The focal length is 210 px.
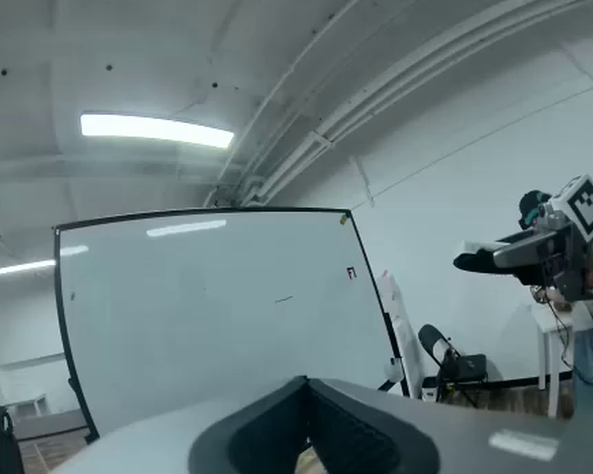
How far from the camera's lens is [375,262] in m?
2.146

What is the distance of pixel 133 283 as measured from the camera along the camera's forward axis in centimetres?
48.4

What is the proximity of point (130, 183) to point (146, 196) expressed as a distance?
0.401m

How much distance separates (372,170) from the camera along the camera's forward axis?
2.226 meters

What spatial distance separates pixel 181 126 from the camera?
59.20 inches

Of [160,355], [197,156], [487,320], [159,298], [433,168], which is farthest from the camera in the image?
[197,156]

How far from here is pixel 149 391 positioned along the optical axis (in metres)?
0.382

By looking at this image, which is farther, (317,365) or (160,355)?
(317,365)

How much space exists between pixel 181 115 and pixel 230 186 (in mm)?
1277

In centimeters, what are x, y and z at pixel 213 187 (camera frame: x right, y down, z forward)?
(-108.6, -67.4, 266.7)

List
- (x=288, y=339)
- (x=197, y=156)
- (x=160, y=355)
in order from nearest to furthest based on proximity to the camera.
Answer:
1. (x=160, y=355)
2. (x=288, y=339)
3. (x=197, y=156)

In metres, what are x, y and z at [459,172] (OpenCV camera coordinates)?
(1.439, -0.631, 1.571)

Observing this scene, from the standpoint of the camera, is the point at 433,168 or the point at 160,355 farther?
the point at 433,168

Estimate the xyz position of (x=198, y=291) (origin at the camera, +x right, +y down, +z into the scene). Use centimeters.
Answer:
(-29.5, 15.7, 57.1)

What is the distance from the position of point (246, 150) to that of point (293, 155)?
112.1 centimetres

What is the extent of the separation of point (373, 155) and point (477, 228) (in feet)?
4.289

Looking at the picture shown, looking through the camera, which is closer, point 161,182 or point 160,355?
point 160,355

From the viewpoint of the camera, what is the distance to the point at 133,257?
0.512m

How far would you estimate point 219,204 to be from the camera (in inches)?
125.06

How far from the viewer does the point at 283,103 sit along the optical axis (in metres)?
2.404

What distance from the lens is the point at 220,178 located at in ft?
8.237

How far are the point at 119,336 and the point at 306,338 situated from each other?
0.594m

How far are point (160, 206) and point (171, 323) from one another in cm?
369.5
